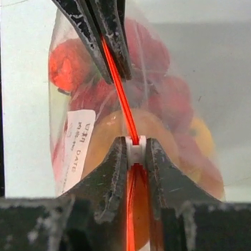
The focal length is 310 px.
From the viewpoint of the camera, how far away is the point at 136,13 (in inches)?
14.84

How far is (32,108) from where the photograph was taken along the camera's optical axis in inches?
14.49

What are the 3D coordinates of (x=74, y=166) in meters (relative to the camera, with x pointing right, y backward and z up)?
(-0.027, -0.167, -0.021)

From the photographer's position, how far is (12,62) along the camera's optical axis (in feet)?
1.188

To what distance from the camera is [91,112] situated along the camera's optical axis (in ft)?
0.585

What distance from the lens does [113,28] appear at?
0.435 feet

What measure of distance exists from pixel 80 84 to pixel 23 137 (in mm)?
202

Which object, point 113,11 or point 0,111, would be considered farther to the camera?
point 0,111

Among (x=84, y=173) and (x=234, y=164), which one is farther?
(x=234, y=164)

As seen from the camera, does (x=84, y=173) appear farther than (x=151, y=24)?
No

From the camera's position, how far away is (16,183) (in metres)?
0.371

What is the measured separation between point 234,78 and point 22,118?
274 mm

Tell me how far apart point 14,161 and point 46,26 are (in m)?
0.163

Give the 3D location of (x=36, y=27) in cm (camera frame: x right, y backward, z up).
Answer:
(-10.5, -36.3, 11.6)

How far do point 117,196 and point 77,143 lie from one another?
9.5cm

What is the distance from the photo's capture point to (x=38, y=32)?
0.364 metres

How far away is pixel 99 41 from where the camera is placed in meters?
0.137

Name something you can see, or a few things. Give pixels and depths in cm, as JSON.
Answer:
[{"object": "small white slider", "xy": [136, 143], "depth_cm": 13.3}]
